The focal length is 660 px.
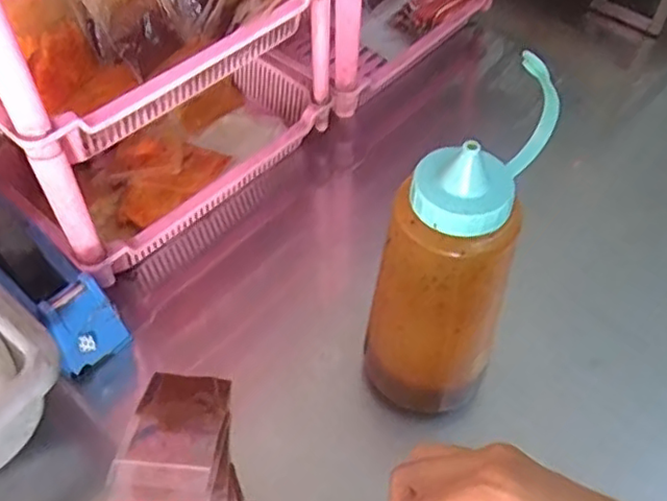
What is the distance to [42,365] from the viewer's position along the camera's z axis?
434 millimetres

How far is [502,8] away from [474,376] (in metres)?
0.639

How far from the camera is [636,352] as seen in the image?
22.33 inches

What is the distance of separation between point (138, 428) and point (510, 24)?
2.413ft

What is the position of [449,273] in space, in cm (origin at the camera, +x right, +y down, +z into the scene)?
(6.9, 1.4, 39.0)

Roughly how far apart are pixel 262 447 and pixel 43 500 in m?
0.190

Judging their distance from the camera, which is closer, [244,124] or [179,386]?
[179,386]

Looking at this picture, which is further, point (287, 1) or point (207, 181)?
point (207, 181)

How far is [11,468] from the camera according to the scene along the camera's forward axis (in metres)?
0.521

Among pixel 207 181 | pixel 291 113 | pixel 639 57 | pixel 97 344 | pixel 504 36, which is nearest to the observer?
pixel 97 344

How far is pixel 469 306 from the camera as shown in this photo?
1.341 ft

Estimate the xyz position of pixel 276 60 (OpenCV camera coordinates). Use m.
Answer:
(-0.062, -0.207, 0.718)

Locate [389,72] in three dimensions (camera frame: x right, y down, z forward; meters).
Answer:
(0.063, -0.200, 0.741)

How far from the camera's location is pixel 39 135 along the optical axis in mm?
432

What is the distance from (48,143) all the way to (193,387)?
21.5cm

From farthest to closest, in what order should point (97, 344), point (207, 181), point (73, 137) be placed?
point (207, 181)
point (97, 344)
point (73, 137)

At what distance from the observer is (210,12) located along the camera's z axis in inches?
22.33

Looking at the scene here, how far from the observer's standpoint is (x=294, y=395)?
1.759ft

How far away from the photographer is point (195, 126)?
0.709m

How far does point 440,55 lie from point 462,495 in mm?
724

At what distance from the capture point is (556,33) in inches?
34.42

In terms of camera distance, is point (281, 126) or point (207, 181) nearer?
point (207, 181)
